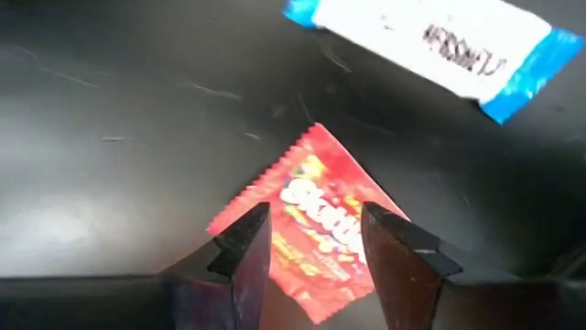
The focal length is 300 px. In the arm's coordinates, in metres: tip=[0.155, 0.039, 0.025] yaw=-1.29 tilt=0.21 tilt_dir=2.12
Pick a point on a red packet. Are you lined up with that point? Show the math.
Red packet: at (311, 220)
Going straight down, the gripper lands at: (327, 180)
Offset right in the image: about -0.007 m
Offset up in the image: about -0.021 m
Image right, in the arm's axes = (cos(yaw), sin(yaw)) = (cos(-1.29), sin(-1.29)) = (0.277, -0.961)
Image up, in the arm's axes = (-sin(yaw), cos(yaw)) = (0.961, 0.277)
Move = offset right * image right + offset up * image up = -0.007 * (0.277, -0.961) + (-0.021) * (0.961, 0.277) = (-0.022, 0.001) m
Target = tip + move = (0.155, 0.039) + (-0.022, 0.001) = (0.133, 0.040) m
Distance to move = sqrt((-0.022)^2 + 0.001^2) = 0.022 m
Lined up (within 0.02 m)? 0.022 >= 0.02, so no
